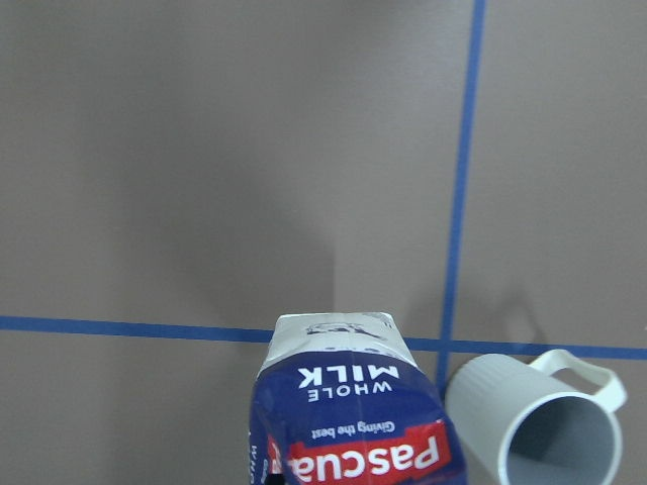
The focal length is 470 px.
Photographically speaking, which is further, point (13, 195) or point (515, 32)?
point (515, 32)

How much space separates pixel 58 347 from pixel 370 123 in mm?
280

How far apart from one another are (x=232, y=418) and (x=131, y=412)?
72mm

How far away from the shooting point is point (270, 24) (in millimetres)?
341

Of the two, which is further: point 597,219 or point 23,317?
point 597,219

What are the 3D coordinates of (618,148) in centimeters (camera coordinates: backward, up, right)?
(-39.2, 8.1, 24.6)

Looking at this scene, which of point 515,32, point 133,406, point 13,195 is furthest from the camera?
point 515,32

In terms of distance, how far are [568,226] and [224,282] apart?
0.282 metres

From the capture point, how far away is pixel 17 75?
0.318 m

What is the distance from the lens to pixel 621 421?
0.399 m

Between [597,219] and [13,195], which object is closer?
[13,195]

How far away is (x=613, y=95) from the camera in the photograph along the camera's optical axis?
1.275 feet

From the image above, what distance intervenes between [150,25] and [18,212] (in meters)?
0.159

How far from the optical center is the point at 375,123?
1.179ft

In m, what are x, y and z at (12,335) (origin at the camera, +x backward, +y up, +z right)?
(-0.327, -0.063, -0.217)

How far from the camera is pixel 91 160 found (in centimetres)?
32.9

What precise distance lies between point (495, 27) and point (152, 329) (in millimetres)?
348

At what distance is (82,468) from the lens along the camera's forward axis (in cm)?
34.0

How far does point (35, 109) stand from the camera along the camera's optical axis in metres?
0.321

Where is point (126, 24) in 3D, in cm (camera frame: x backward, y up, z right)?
(-32.7, 15.4, -13.7)

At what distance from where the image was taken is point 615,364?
395 millimetres

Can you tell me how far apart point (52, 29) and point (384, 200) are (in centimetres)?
26.3

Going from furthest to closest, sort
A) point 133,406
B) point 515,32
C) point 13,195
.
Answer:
point 515,32 > point 133,406 > point 13,195
